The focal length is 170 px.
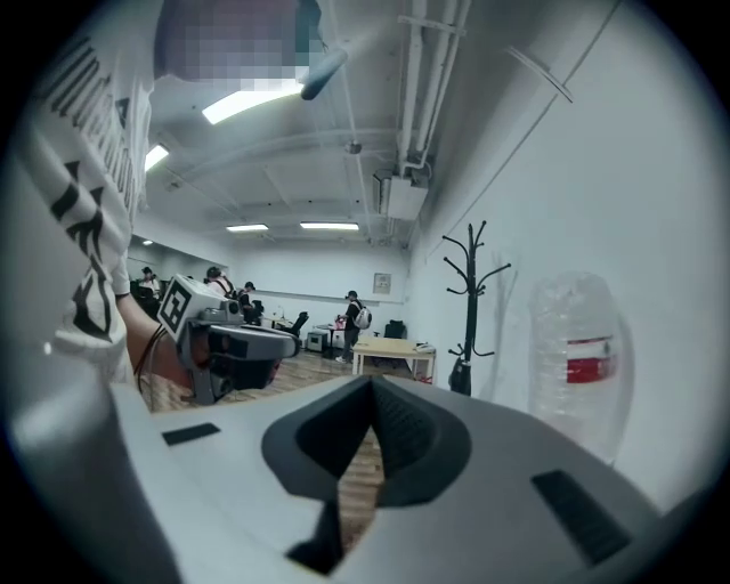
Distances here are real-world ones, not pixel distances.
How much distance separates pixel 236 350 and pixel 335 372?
3283mm

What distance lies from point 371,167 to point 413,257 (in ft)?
7.32

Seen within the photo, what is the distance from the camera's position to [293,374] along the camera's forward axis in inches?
104.59

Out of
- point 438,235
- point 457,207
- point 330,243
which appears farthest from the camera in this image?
point 330,243

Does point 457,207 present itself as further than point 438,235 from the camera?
No

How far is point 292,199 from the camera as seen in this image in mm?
3355

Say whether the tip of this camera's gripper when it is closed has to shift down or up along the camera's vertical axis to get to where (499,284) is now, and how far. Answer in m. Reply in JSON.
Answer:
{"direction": "up", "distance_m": 0.072}

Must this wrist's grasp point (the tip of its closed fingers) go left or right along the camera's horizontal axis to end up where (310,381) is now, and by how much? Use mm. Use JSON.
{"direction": "left", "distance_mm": 967}

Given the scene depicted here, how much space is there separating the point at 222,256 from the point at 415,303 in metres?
5.59

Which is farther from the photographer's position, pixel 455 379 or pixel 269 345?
pixel 455 379

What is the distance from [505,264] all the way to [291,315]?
16.324ft

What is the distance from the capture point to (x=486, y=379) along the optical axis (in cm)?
89.4

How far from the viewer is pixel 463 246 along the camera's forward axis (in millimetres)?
907

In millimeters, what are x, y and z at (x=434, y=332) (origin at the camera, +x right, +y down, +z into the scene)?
(838, 593, 2150)

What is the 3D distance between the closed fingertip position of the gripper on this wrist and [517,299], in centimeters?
100.1

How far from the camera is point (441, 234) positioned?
6.827ft

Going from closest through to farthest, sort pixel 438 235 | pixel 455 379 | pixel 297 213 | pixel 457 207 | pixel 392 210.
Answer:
pixel 455 379 → pixel 457 207 → pixel 438 235 → pixel 392 210 → pixel 297 213

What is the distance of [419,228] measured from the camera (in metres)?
3.40

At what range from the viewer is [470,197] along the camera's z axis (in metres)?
1.29

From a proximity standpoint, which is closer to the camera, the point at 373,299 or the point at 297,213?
the point at 297,213

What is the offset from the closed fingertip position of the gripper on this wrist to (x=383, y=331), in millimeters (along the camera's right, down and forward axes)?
(372, 1150, 4510)

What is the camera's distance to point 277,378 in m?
2.41

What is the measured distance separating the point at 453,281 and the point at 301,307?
4.17 meters

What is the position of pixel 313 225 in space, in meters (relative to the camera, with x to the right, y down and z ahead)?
(-1.193, -1.297, 3.346)

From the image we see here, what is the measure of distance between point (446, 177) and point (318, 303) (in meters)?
4.16

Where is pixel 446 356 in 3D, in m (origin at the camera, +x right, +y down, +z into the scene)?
(0.805, 0.730, 1.660)

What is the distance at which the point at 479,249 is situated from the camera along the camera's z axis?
1163 mm
